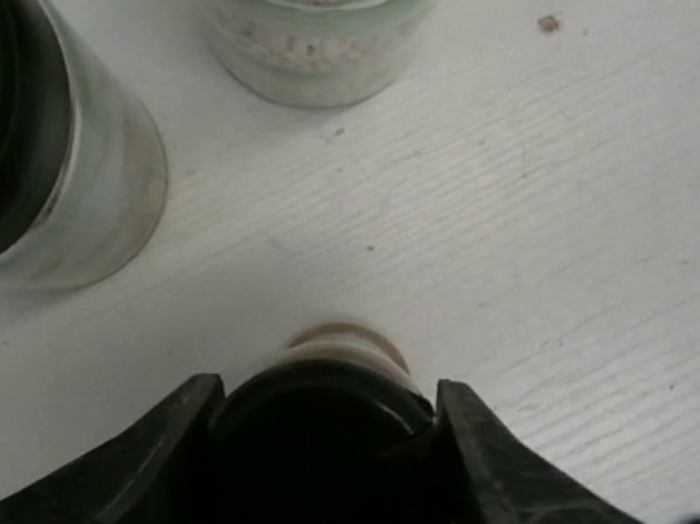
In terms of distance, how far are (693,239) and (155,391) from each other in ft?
0.543

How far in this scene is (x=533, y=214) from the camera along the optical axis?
222 mm

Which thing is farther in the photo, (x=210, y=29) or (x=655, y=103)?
(x=655, y=103)

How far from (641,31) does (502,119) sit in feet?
0.164

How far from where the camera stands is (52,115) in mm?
123

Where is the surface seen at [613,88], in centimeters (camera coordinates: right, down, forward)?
(7.8, -5.1, 22.4)

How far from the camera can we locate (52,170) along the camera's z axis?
12.8 centimetres

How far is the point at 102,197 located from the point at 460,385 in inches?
3.33

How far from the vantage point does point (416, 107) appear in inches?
8.67

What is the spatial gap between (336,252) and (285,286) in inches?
0.70

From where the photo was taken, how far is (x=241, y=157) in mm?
217

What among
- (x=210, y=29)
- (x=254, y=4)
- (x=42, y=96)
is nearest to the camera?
(x=42, y=96)

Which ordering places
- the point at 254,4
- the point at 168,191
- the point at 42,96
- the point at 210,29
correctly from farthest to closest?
1. the point at 168,191
2. the point at 210,29
3. the point at 254,4
4. the point at 42,96

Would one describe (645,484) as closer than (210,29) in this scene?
No

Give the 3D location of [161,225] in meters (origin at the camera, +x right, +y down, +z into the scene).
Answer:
(-0.054, -0.010, 0.215)

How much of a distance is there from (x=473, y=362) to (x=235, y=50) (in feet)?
0.357

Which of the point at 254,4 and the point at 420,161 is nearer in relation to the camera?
the point at 254,4

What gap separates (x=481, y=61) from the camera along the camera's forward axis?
22.2 cm

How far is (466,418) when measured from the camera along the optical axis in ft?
0.377

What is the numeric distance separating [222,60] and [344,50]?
5.3 cm

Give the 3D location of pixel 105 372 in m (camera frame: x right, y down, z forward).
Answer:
(-0.070, 0.032, 0.213)

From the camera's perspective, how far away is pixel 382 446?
111 mm

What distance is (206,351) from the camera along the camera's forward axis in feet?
0.704
